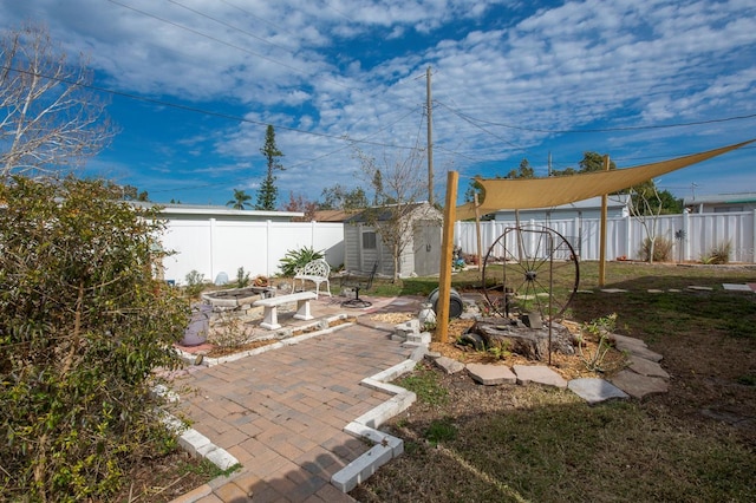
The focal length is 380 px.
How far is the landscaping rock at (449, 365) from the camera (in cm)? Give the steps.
Edge pixels: (434, 359), (462, 371)
Actual size ~ 33.0 cm
Apparent size = sqrt((462 - 434)**2 + (371 - 359)**2) = 30 px
Depth = focal length * actual size / apparent size = 380 * 33.0 / 30 = 418.0 cm
